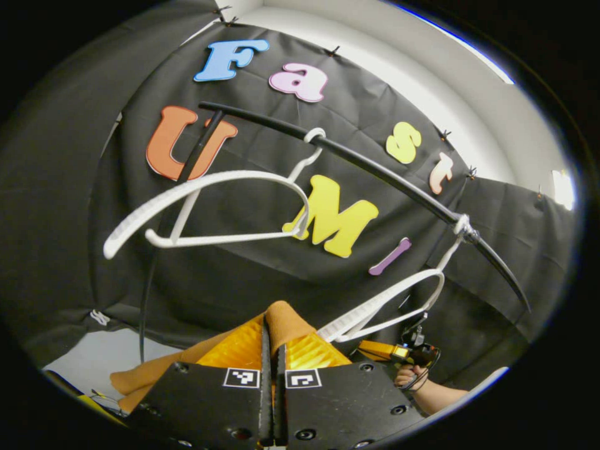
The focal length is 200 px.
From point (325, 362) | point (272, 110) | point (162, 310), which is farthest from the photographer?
point (162, 310)

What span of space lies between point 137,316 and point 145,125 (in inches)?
42.28

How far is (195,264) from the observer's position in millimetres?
681

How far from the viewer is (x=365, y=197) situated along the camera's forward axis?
29.46 inches

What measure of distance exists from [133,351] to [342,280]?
4.070 feet

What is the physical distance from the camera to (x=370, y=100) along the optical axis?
24.70 inches

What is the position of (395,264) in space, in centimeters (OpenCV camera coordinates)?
(46.4, 20.6, 86.9)

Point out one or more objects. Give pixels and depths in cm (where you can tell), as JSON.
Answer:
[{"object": "garment", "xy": [155, 378]}, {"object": "black rail", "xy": [384, 172], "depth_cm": 20.5}]

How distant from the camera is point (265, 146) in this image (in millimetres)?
607

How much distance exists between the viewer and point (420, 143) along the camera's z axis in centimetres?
72.7

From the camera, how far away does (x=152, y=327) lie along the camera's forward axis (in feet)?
2.486

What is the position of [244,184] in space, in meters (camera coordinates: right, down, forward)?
(-0.183, -0.156, 0.633)

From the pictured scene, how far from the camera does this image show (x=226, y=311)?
0.787 metres

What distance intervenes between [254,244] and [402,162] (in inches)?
28.46

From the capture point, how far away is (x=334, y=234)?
0.766 meters

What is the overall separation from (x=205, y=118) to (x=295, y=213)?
1.626 ft

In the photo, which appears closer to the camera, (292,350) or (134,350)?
(292,350)

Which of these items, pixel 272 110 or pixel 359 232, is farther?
pixel 359 232
